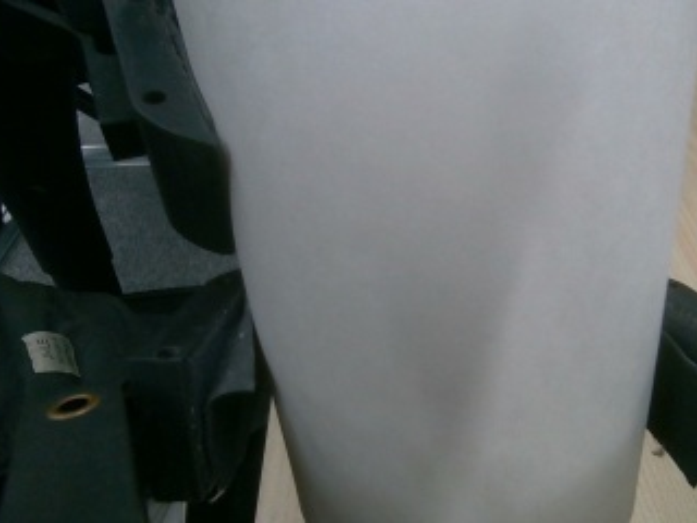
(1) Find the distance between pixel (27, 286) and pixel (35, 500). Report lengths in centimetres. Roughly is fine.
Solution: 34 cm
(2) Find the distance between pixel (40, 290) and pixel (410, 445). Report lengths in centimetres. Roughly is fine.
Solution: 35 cm
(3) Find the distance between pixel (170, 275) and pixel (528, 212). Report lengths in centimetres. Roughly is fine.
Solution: 109 cm
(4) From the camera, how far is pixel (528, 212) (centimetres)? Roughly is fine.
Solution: 5 cm
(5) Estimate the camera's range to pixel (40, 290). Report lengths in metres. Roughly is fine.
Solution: 0.34 m
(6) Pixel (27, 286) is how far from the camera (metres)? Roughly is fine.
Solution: 0.34 m
